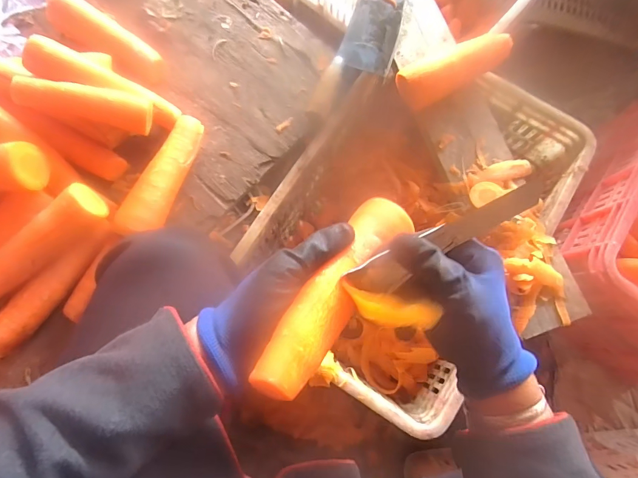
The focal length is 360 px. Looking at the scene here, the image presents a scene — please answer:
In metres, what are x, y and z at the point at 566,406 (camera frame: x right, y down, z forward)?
(0.492, 0.333, 0.723)

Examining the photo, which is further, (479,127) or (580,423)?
(580,423)

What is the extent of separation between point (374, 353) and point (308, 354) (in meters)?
0.362

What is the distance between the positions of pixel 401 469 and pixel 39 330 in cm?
64.3

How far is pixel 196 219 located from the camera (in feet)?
1.629

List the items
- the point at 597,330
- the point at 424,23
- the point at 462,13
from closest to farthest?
the point at 424,23 → the point at 597,330 → the point at 462,13

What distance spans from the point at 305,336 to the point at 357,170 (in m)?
0.421

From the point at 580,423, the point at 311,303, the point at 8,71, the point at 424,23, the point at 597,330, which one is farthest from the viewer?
the point at 580,423

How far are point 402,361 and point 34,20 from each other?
75.2 cm

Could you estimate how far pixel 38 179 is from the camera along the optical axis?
0.425 m

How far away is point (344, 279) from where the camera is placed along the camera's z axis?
0.942 feet

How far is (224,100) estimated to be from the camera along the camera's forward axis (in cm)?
53.6

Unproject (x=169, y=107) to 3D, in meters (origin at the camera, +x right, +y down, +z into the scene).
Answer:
(-0.202, -0.178, 0.491)

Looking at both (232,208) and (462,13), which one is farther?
(462,13)

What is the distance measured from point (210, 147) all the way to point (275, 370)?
0.375 meters

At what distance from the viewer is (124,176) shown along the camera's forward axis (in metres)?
0.499

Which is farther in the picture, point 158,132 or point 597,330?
point 597,330

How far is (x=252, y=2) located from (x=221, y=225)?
0.364 m

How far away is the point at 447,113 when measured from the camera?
1.690 ft

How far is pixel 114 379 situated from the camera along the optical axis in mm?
254

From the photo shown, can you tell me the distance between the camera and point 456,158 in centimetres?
50.6

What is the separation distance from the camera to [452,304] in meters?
0.267

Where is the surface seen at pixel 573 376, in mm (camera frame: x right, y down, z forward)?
(516, 278, 736)
